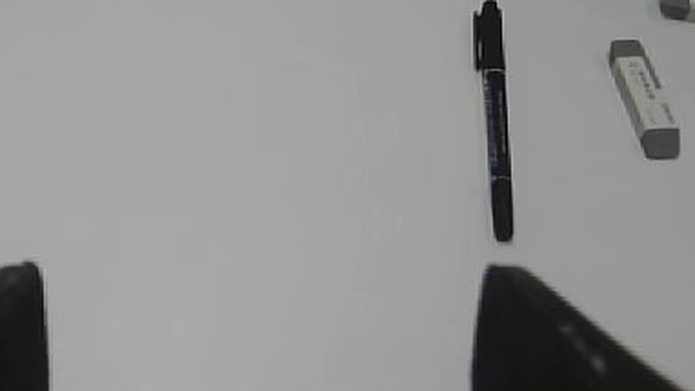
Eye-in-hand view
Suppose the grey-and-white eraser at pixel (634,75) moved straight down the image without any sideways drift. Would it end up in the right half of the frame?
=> yes
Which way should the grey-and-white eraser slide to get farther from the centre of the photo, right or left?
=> right
